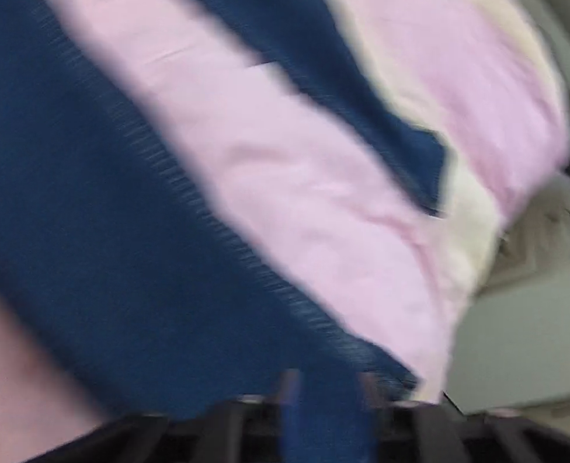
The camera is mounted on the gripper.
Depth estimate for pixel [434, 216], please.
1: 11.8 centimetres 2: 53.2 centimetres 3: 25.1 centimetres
2
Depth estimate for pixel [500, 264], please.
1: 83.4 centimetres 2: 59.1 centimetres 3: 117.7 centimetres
3
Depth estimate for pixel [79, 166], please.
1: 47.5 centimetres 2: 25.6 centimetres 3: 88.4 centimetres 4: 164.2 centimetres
2
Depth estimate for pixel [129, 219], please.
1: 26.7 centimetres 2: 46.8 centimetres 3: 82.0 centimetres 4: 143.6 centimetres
1
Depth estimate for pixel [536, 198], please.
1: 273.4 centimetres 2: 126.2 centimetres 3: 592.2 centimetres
2
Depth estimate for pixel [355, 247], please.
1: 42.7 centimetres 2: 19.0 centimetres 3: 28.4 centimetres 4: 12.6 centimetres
1
